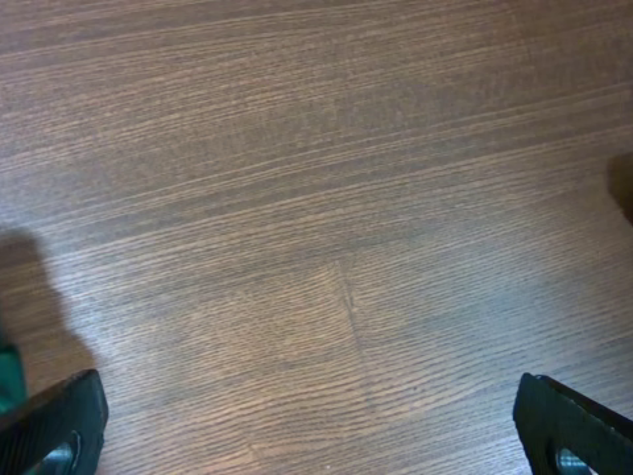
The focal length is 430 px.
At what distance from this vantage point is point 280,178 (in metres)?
0.269

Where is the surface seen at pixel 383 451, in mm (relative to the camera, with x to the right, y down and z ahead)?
(39, 126, 250)

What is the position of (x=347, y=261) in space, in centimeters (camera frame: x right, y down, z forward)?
(1.9, 1.5, 26.5)

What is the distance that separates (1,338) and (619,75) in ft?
1.424

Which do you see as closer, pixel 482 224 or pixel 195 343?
pixel 195 343

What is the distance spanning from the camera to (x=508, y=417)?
0.258 meters

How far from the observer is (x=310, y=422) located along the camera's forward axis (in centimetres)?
25.0

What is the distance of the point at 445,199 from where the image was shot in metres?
0.275

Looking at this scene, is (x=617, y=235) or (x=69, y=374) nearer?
(x=69, y=374)

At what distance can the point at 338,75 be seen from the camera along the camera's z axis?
0.282m

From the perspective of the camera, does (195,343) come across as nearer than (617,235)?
Yes

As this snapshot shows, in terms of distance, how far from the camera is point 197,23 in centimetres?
27.9

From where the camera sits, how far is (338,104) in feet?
0.915

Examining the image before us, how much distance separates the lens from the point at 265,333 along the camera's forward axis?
25.5 centimetres

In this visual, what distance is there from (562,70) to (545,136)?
0.171 feet

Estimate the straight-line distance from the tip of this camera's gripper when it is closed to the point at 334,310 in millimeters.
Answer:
166

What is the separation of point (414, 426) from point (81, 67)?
0.993ft

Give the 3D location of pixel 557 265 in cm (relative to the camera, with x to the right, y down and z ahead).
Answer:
(15.6, 1.8, 27.5)

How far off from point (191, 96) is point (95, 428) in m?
0.226

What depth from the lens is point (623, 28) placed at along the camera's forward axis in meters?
0.305

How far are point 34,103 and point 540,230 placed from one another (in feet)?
1.083

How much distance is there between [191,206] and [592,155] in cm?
26.9

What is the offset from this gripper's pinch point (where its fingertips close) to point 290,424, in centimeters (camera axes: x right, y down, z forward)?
(-1.6, 7.4, 15.4)

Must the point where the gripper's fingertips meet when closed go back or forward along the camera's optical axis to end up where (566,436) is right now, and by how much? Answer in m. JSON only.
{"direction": "back", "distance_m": 0.018}

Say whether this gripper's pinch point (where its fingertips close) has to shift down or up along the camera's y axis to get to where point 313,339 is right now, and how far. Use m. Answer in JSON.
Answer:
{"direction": "down", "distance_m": 0.027}
